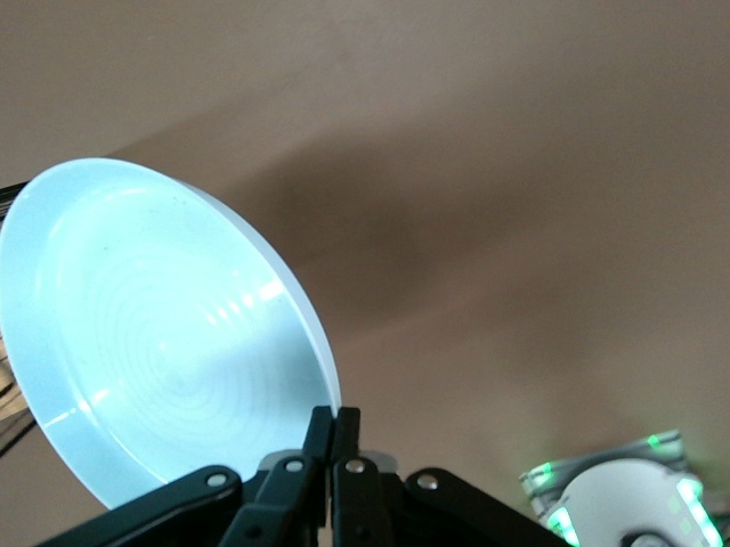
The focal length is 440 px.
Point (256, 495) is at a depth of 11 cm.
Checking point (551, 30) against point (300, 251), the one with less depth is point (551, 30).
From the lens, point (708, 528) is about 51 cm away.
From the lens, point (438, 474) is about 11 cm away.
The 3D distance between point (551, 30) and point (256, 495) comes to 40 cm.
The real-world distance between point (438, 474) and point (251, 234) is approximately 9 cm.
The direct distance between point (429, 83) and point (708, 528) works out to 59 cm.
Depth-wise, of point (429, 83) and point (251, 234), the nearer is point (251, 234).
